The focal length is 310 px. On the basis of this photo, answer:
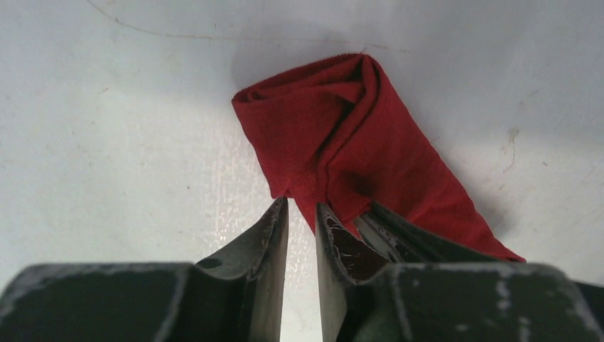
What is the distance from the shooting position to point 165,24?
0.439 feet

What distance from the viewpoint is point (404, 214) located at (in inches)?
7.69

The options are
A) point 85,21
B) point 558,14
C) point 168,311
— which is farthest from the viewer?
point 558,14

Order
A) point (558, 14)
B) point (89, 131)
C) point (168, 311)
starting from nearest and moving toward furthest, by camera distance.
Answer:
point (168, 311) < point (89, 131) < point (558, 14)

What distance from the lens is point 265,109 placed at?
14.4 centimetres

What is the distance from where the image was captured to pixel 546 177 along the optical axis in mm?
255

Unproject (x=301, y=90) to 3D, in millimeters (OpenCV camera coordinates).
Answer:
(-1, -39, 145)

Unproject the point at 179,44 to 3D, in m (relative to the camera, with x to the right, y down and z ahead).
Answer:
(-0.057, -0.059, 0.139)

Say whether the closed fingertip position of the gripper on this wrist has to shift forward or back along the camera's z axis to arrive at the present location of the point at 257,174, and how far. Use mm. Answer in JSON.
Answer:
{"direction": "forward", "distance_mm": 41}

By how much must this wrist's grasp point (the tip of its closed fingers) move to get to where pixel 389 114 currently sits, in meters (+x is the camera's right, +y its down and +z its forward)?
(0.045, -0.047, 0.005)

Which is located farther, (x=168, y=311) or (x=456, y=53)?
(x=456, y=53)

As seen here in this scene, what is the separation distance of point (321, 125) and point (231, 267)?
0.315 ft

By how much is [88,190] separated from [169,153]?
51mm

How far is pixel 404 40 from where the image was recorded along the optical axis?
16.1 cm

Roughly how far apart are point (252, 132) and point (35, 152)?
110 millimetres

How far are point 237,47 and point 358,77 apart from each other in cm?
6.1

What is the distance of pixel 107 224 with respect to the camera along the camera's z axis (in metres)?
0.187

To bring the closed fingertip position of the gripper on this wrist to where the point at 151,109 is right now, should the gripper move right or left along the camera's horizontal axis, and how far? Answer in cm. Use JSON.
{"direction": "left", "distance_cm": 7.5}

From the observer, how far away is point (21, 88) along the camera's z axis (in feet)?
0.445

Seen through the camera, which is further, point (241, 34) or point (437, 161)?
point (437, 161)

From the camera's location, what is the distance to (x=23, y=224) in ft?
0.570

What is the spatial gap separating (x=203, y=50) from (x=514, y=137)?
217mm

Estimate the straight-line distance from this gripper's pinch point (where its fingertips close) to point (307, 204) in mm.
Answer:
33

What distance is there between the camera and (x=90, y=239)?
19.0cm

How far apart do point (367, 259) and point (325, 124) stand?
8.7 cm

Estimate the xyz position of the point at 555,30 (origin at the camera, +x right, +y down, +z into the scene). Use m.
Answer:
(0.148, -0.083, 0.178)

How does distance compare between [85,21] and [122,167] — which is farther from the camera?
[122,167]
